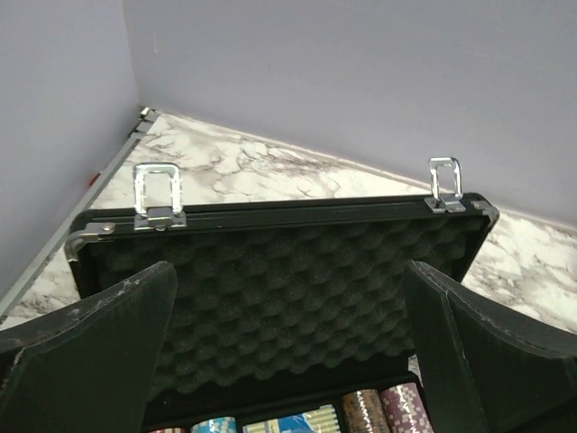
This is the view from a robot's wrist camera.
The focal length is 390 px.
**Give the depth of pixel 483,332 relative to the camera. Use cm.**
8.1 cm

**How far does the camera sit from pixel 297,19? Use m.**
0.513 m

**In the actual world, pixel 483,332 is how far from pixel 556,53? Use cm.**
53.3 cm

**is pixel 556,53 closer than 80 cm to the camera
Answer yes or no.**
Yes

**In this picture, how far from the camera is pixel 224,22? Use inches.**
21.2 in

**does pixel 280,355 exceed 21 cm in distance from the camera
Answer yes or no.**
Yes

